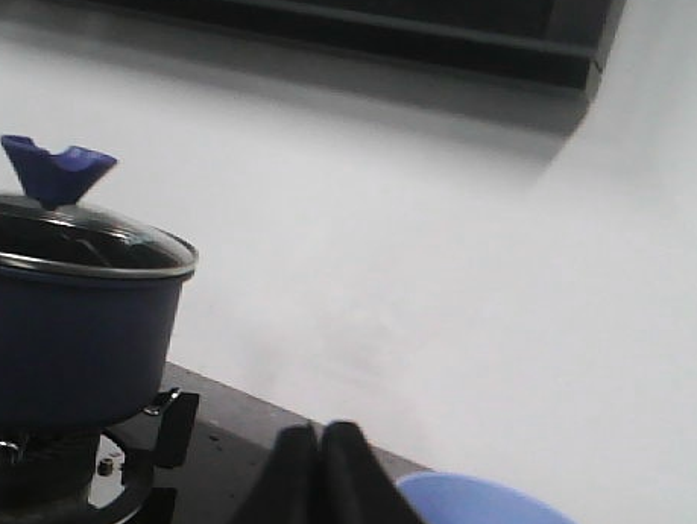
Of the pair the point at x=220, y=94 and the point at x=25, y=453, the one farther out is the point at x=220, y=94.
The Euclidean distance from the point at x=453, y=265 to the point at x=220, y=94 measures 26 cm.
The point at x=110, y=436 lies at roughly 48 cm from the camera.
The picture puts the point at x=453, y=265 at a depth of 58 cm.
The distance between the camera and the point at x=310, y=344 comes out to 64 cm.
